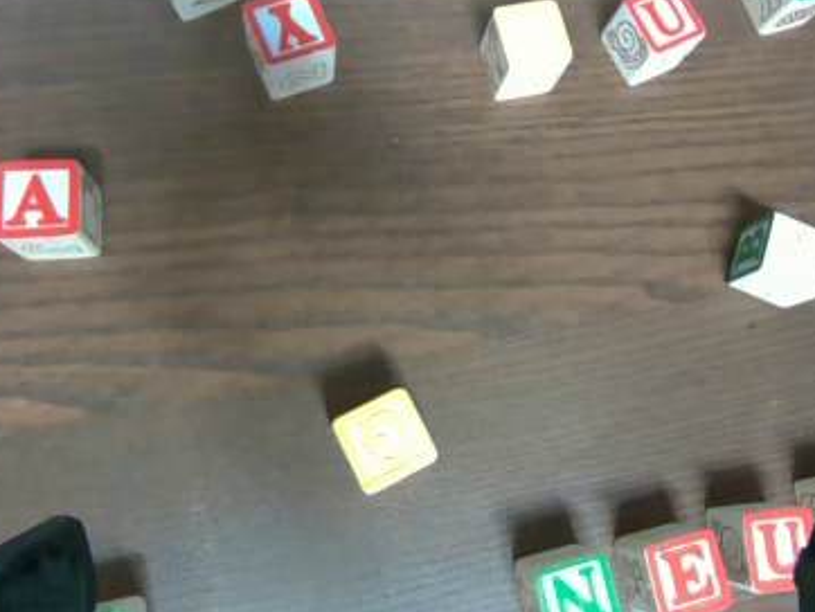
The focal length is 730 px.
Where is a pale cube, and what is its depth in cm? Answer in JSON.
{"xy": [786, 248], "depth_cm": 31.4}
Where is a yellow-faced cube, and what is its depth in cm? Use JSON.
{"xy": [381, 435], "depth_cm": 27.0}
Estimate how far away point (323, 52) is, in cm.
30.1
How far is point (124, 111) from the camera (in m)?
0.309
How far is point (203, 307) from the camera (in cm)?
29.8
